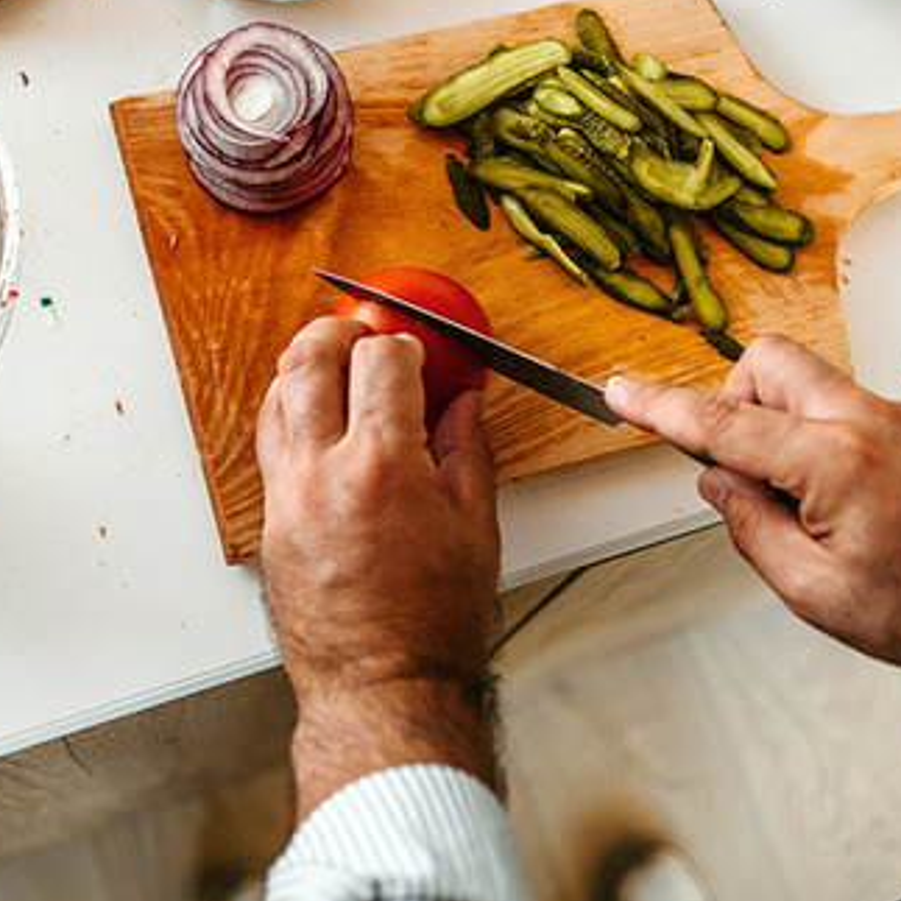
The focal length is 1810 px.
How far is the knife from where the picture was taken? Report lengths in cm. approximately 69.4 cm
